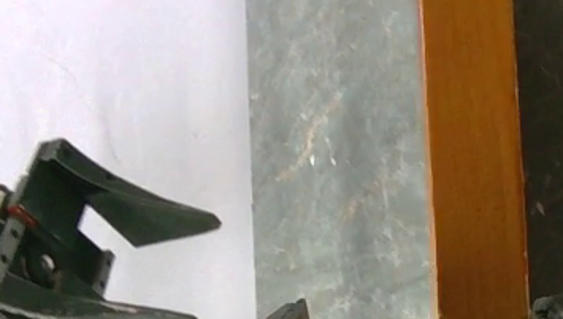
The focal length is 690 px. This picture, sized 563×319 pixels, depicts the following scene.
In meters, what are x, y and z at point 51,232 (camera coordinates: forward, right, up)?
(0.493, -0.149, -0.050)

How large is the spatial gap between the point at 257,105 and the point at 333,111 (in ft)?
0.671

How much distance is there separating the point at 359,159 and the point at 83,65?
1.389 feet

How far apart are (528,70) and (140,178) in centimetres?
59.9

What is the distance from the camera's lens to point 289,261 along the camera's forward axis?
75.5 cm

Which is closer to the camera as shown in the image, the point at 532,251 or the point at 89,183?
the point at 532,251

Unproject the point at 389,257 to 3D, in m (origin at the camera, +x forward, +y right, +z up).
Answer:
(0.554, 0.088, -0.080)

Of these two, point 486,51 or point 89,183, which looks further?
point 89,183

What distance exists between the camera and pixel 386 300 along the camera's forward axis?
55.7cm

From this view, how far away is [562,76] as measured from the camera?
374 mm

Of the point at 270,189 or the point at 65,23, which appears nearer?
the point at 270,189

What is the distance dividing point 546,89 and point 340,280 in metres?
0.312

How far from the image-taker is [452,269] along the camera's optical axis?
14.4 cm

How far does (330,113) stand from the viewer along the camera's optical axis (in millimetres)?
659

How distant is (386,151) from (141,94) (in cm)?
43.7

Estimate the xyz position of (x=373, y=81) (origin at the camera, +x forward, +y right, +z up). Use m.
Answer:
(0.581, 0.078, 0.065)

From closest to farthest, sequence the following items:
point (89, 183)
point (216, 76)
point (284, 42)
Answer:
point (89, 183), point (284, 42), point (216, 76)

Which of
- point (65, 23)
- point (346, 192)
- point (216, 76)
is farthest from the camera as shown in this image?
point (216, 76)

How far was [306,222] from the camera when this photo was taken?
0.712 meters

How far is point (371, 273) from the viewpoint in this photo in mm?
581

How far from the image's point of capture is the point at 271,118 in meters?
0.801

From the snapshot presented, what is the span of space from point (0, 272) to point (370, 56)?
0.321m

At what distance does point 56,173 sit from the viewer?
505 mm
